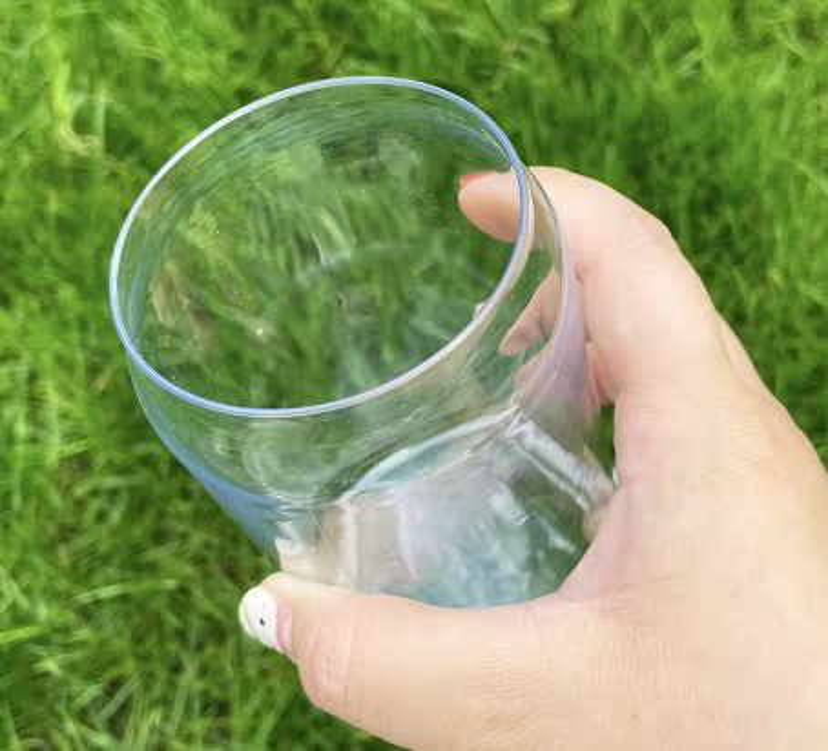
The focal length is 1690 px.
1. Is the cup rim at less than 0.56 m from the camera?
Yep.
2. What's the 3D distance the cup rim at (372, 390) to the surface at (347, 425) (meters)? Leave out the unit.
0.010
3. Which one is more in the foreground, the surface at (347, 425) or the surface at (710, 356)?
surface at (347, 425)
